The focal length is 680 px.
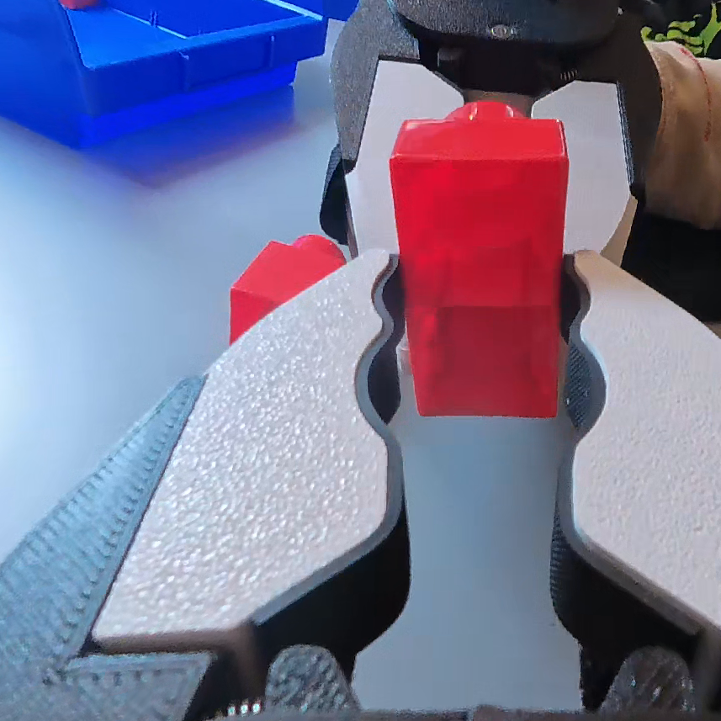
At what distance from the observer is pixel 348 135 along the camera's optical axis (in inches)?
7.18

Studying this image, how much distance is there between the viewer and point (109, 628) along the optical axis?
71 mm

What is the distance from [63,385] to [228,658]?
0.21 m

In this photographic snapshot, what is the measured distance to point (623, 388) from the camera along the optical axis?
0.09 meters

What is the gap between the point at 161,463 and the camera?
0.09m

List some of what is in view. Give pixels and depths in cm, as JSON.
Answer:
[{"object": "red mega block", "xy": [476, 267], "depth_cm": 12.4}]

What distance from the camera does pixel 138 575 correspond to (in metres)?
0.07

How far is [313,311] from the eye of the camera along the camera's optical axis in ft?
0.36

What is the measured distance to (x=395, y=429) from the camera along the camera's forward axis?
0.26 metres

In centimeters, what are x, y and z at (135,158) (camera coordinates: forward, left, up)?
(38.8, 11.8, 11.2)

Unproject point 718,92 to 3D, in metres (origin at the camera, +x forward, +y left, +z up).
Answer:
(0.318, -0.187, 0.141)

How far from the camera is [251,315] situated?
22.3cm
